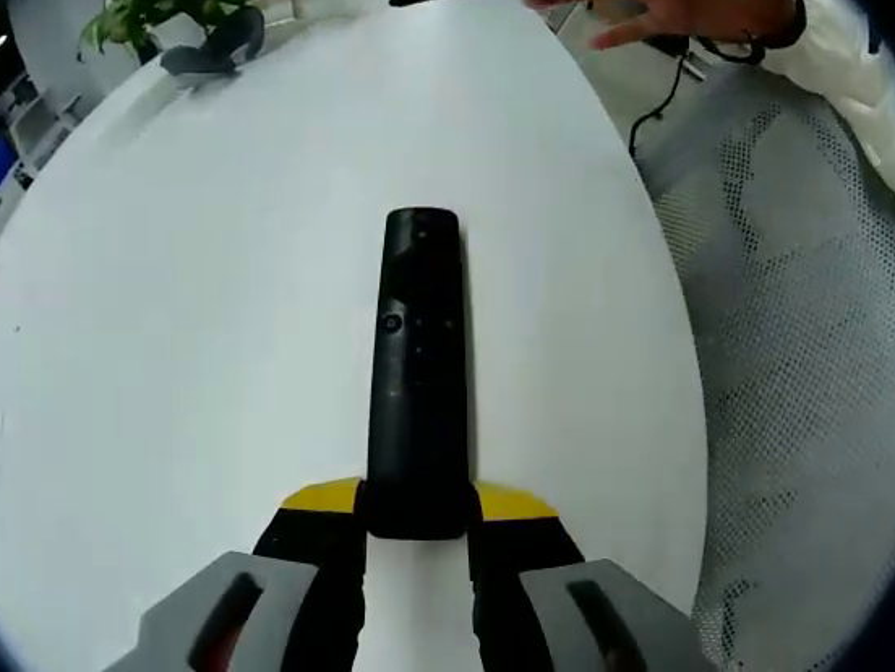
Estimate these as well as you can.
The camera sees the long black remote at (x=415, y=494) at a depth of 4in.
